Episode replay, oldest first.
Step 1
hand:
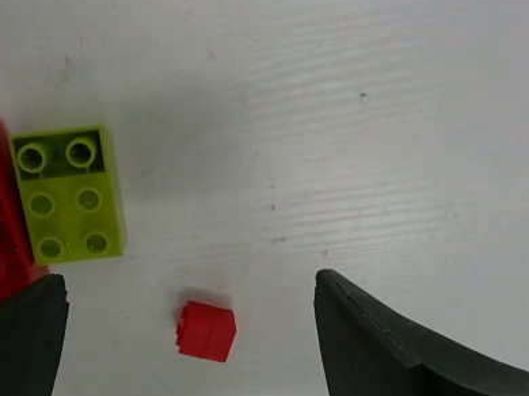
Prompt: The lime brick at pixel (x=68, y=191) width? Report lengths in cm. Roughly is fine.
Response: 3 centimetres

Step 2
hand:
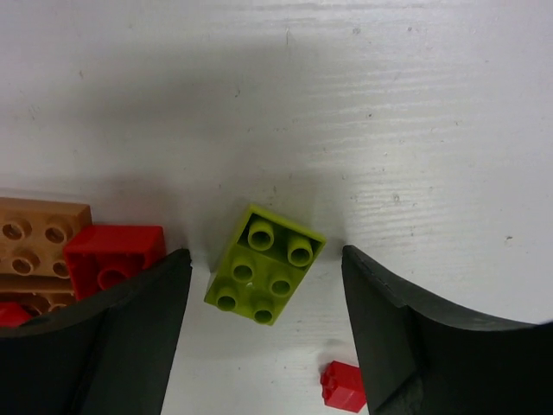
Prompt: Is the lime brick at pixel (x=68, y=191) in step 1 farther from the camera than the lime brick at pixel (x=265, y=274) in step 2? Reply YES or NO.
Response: YES

